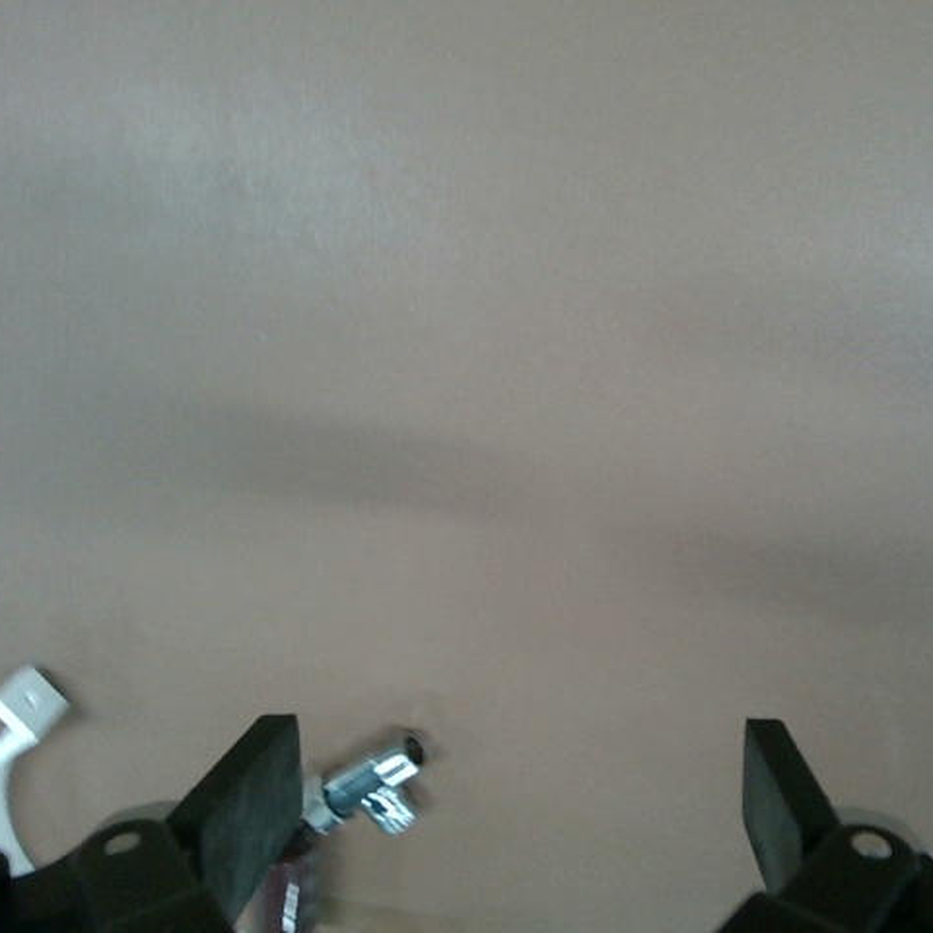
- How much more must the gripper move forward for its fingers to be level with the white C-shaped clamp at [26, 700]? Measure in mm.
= 173
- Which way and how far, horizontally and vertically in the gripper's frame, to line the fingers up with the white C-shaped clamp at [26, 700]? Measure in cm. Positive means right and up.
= (-24, -6)
